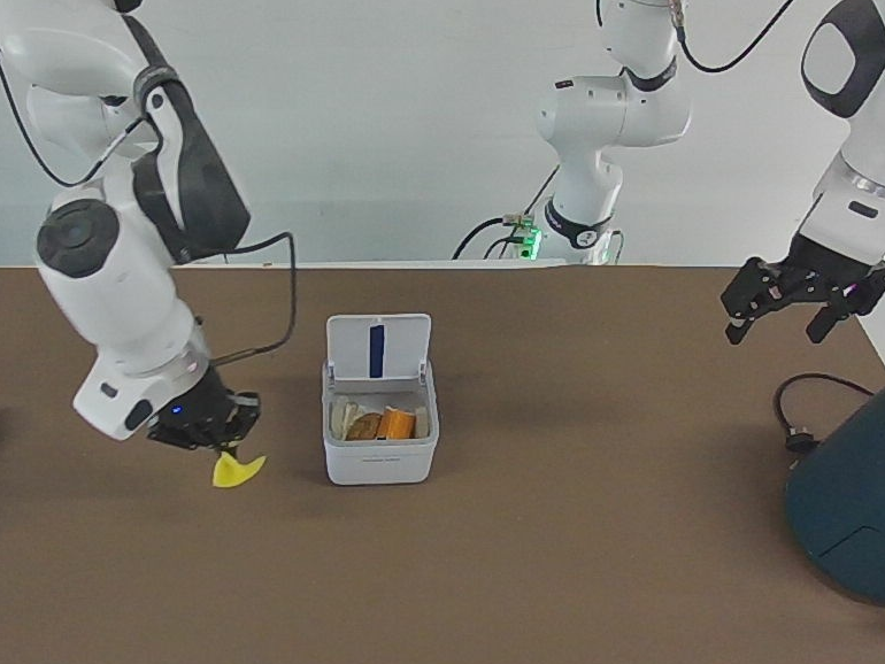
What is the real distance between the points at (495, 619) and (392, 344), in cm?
37.7
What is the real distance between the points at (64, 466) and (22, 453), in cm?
7.1
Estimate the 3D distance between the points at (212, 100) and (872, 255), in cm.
145.6
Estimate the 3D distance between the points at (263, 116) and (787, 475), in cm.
134.2
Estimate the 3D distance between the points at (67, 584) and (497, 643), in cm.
54.7
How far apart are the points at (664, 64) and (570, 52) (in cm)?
61.2
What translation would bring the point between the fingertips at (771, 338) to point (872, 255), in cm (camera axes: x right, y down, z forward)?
-3.1, -4.9, -19.4
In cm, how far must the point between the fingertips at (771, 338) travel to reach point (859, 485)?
23.2
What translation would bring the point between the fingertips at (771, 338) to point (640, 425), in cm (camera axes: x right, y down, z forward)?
-2.6, 10.3, 29.4
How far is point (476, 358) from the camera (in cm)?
113.3
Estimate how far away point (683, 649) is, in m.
0.86
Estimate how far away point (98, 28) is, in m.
0.65
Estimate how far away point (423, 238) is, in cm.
203.4
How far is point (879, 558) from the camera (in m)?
0.84
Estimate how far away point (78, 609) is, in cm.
88.0
